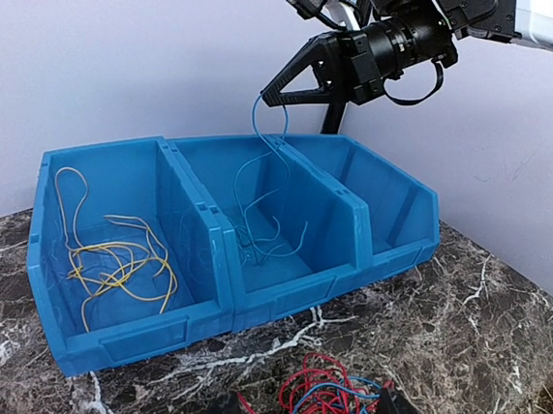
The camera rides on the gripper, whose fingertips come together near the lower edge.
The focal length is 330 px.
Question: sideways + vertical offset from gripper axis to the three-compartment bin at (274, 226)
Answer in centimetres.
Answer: Left: 4.3 centimetres / down: 9.3 centimetres

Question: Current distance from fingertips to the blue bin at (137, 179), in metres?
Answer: ~0.368 metres

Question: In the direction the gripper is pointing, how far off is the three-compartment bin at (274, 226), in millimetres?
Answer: ~367 millimetres

